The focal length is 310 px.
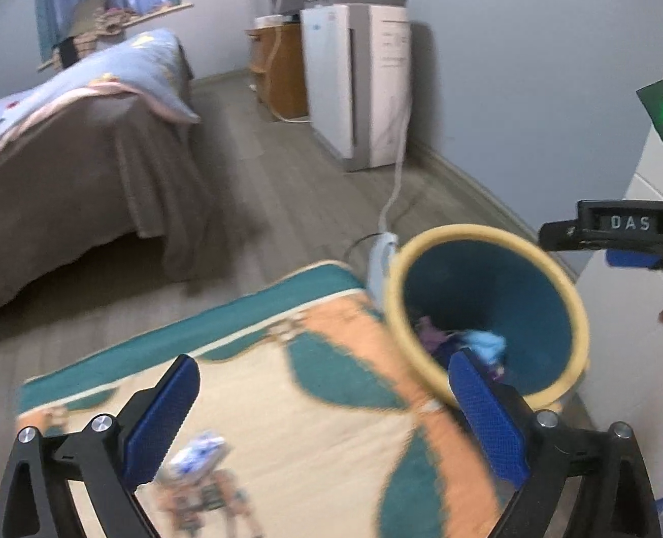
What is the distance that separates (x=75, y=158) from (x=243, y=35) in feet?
8.956

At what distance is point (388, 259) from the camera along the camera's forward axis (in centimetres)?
61.5

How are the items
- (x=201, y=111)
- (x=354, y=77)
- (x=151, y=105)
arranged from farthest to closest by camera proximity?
(x=201, y=111), (x=354, y=77), (x=151, y=105)

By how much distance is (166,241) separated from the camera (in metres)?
0.666

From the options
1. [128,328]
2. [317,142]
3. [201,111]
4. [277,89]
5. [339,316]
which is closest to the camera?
[339,316]

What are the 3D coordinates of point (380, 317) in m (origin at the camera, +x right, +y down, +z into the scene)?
(0.056, 0.054, 0.347)

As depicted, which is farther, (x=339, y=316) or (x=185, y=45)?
(x=185, y=45)

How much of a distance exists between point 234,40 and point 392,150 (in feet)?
8.092

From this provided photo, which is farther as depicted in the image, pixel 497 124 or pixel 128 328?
pixel 497 124

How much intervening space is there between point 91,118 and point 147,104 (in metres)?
0.130

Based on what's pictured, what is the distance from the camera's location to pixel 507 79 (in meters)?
0.572

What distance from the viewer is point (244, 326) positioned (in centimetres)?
33.5

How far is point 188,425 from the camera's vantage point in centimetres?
26.6

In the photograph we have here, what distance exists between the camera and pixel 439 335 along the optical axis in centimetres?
48.0

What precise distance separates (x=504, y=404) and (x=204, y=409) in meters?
0.291

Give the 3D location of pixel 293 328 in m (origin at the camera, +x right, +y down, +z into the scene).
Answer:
(-0.041, 0.065, 0.334)

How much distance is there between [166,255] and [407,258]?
586mm

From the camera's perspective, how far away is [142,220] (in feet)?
1.889

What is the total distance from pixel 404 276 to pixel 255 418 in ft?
0.725

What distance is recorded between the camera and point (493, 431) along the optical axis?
74 mm

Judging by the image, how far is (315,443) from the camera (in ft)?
0.830

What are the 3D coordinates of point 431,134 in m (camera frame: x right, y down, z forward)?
(0.340, -0.454, 0.952)

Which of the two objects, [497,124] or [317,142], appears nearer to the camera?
[497,124]
